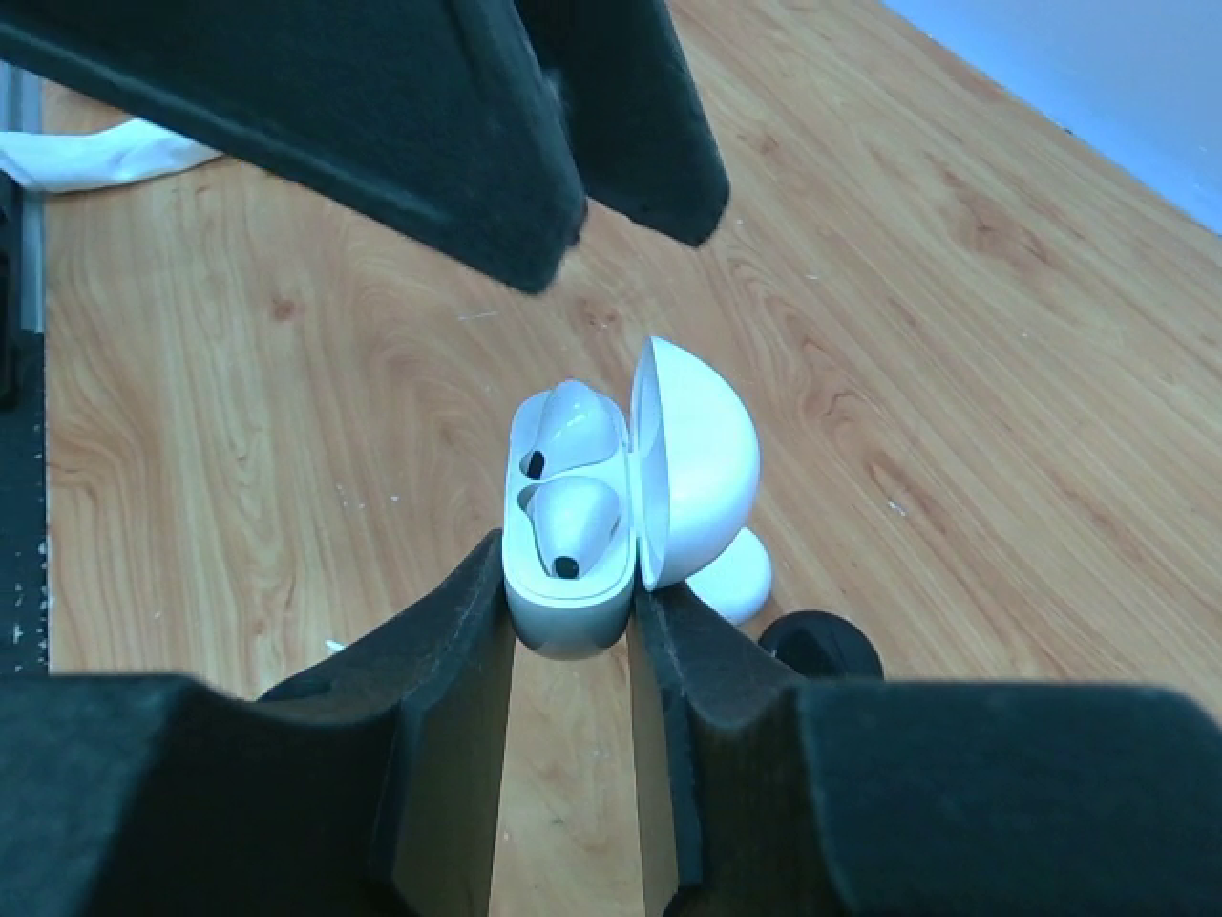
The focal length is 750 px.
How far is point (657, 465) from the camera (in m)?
0.110
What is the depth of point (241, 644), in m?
0.286
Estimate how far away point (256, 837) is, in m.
0.043
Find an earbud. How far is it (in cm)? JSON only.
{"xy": [579, 434], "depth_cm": 12.4}
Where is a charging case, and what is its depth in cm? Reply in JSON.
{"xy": [680, 472], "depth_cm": 10.4}
